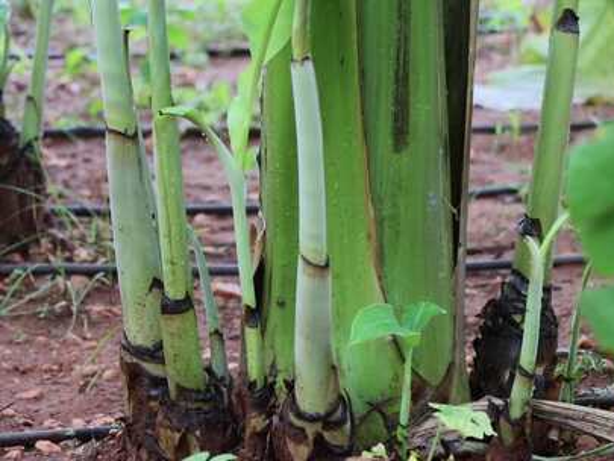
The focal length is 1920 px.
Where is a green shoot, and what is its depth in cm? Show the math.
Location: (241, 237)
Edge pixels: (193, 109), (263, 385)
Size in pixels = √((263 − 193)² + (385 − 109)²) = 285 px
Actual size ≈ 34.4 cm
Distance from the camera = focal length × actual size / size in pixels = 1920 × 34.4 / 285 = 231.7 cm
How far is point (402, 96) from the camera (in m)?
2.366
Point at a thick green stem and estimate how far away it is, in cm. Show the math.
Location: (313, 255)
Edge pixels: (307, 58), (319, 413)
Size in pixels = √((319 − 307)² + (413 − 58)²) = 355 px
Actual size ≈ 41.5 cm
Distance from the camera = focal length × actual size / size in pixels = 1920 × 41.5 / 355 = 224.5 cm
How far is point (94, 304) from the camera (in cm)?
325.9
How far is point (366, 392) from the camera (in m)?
2.398
